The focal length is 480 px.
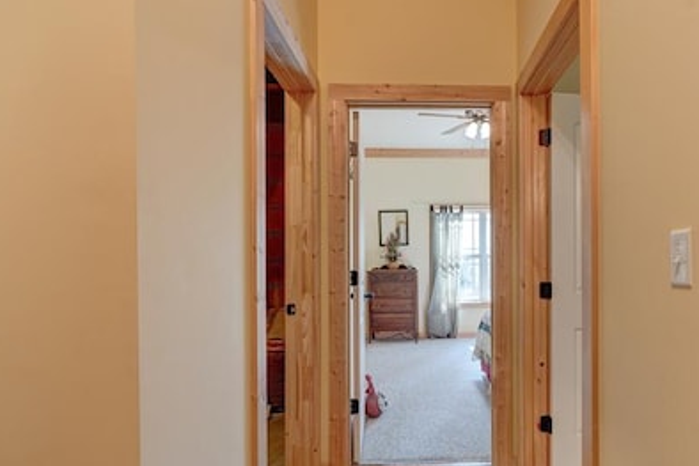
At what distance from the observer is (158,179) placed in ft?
3.62

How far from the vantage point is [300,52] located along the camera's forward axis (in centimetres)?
232

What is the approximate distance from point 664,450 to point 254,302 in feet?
4.02

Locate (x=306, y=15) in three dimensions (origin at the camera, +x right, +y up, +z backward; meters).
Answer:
(-0.18, 1.05, -2.50)

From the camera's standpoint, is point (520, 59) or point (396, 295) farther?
point (396, 295)

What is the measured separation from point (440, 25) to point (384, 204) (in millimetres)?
4498

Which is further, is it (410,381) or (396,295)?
(396,295)

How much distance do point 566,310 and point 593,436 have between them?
1092 mm

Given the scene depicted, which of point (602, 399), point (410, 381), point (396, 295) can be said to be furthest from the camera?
point (396, 295)

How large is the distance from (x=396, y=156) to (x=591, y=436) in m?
5.95

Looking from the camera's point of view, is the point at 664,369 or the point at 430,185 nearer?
the point at 664,369

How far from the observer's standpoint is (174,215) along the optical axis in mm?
1160

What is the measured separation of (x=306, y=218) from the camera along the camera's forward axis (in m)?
2.59

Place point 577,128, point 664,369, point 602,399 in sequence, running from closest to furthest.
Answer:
point 664,369
point 602,399
point 577,128

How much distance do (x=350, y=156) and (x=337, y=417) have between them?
143 centimetres

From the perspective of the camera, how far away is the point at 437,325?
6.72 m

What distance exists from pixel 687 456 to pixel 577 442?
1582mm

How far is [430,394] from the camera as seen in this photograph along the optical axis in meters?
4.05

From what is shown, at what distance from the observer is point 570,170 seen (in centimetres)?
238

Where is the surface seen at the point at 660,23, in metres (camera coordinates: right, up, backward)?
(0.72, 0.48, -1.03)

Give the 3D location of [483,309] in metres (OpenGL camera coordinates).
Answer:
(2.00, -1.14, -6.85)

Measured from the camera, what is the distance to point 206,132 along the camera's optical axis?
1.35 m

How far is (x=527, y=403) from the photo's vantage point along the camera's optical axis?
7.69 feet
